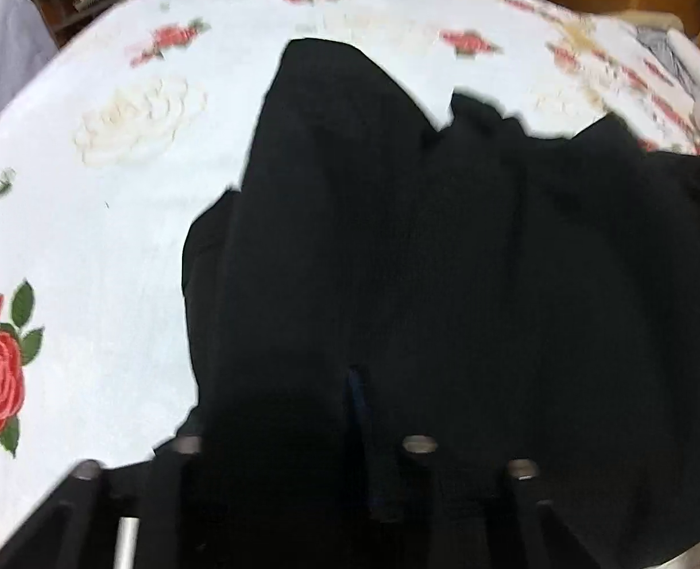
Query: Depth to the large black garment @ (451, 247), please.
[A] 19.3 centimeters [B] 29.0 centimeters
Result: A
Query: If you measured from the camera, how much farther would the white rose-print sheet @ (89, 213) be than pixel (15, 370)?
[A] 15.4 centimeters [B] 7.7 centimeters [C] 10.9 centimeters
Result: B
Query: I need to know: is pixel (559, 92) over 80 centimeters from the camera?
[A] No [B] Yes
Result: A
